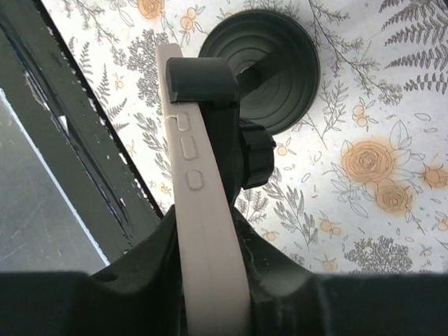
### Depth estimate for the phone at (201, 188), please. Give it in cm. Tell me briefly.
Depth: 8.5 centimetres.

### Which one's further back, the surface at (190, 69) or the surface at (311, 73)? Answer in a sentence.
It would be the surface at (311, 73).

### Which sits further from the lens, the surface at (242, 29) or the surface at (160, 239)? Tell me briefly.
The surface at (242, 29), by depth.

### Check which of the surface at (38, 176) and the surface at (380, 332) is farther from the camera. Tell me briefly.
The surface at (38, 176), I'd say.

### Tell me if the surface at (6, 186) is beyond 37 centimetres from the camera.
Yes

